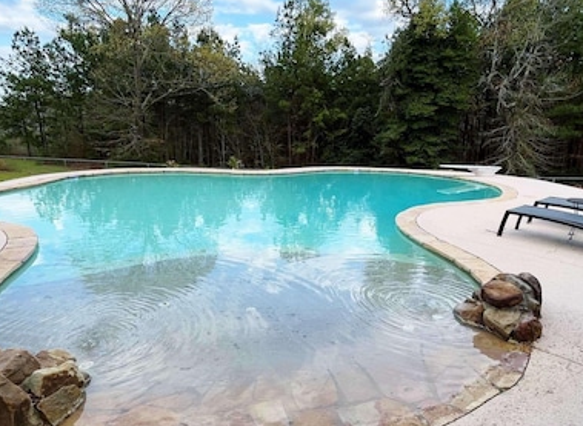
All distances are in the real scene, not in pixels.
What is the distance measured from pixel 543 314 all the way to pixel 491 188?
7825 mm

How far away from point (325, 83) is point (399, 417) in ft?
55.6

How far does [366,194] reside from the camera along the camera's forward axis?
9.51m

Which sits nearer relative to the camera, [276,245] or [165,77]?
[276,245]

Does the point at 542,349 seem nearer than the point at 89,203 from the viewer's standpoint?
Yes

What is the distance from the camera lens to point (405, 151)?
50.6ft

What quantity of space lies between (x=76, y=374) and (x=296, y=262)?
2.63 meters

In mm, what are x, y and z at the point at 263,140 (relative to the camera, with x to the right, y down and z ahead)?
(-1260, -3424, 18990)

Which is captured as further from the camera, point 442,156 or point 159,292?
point 442,156

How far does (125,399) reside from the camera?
2.07m

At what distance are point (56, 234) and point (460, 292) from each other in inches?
200

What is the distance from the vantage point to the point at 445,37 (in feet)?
47.3

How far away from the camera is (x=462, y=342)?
259cm

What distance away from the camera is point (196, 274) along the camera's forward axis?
4018 mm

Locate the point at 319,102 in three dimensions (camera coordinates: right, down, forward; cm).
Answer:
(124, -474, 1709)

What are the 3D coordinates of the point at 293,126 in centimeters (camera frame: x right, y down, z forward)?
(13, -396, 1840)

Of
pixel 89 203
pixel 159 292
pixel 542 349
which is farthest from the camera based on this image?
pixel 89 203

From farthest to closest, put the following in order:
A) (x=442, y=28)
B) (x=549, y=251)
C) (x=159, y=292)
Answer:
(x=442, y=28), (x=549, y=251), (x=159, y=292)

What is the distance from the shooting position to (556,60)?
1476cm

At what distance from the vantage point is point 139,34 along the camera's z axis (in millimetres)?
13903

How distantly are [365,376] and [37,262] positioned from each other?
3.68 m

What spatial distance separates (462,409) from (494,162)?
15.5 metres

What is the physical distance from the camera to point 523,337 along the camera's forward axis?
2478mm
